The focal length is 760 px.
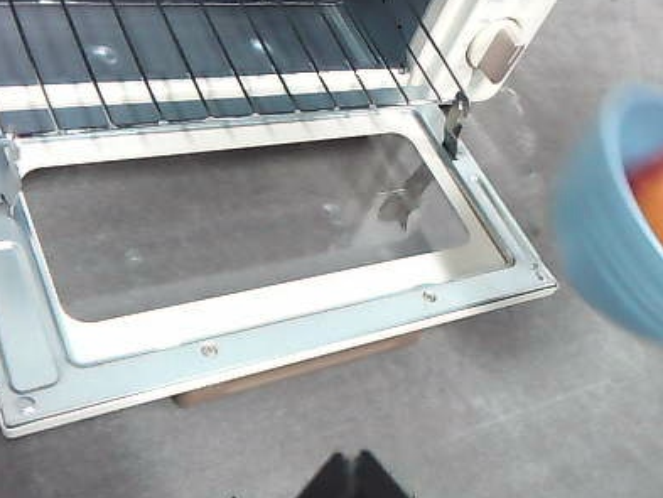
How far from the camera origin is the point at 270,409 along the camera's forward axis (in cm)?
37.5

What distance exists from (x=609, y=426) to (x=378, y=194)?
0.651 feet

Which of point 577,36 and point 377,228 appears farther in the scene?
point 577,36

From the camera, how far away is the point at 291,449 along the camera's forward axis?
36.5 cm

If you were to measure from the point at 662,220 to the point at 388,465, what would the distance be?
0.174m

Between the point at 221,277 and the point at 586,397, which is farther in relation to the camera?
the point at 586,397

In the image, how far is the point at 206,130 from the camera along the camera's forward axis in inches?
16.86

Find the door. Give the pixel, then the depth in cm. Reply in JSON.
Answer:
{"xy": [242, 237], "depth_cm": 43.5}

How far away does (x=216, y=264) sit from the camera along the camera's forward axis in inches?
16.47

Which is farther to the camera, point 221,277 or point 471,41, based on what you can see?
point 471,41

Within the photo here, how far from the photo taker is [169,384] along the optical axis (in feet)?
1.047

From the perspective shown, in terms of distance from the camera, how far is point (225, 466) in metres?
0.349

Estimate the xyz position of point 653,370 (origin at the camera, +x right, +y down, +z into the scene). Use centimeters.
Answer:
(20.4, 7.7, 47.8)

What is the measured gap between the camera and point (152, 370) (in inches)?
12.62

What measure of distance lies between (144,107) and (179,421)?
16.8 centimetres

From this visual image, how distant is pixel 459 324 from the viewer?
449 millimetres

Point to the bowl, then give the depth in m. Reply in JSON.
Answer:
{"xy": [611, 262], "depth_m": 0.329}

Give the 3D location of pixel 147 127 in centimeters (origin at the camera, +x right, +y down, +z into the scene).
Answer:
(-9.7, -6.4, 41.2)

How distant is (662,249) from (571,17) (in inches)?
18.37
